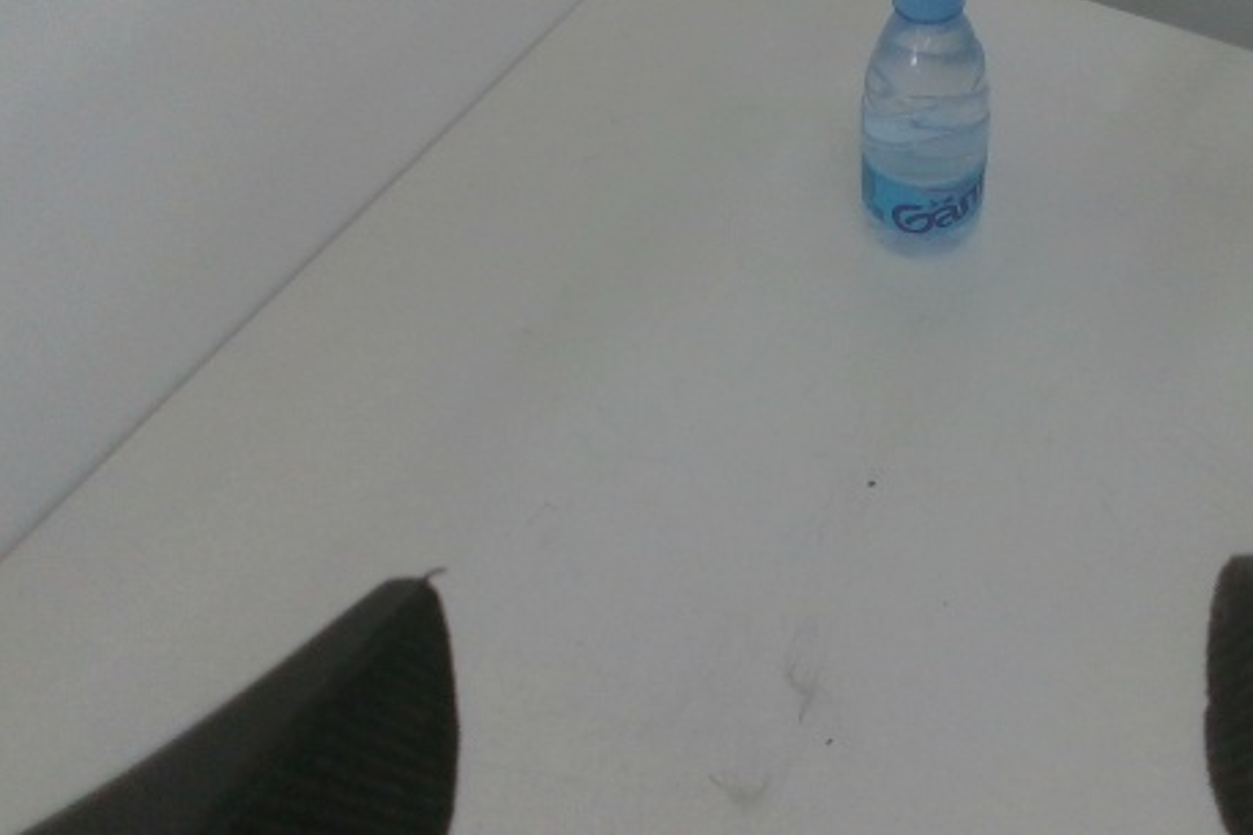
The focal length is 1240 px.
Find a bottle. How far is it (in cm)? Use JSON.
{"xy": [928, 97], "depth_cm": 58.2}
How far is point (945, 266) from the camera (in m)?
0.67
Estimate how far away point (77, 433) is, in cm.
60.1
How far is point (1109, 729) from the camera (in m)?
0.52
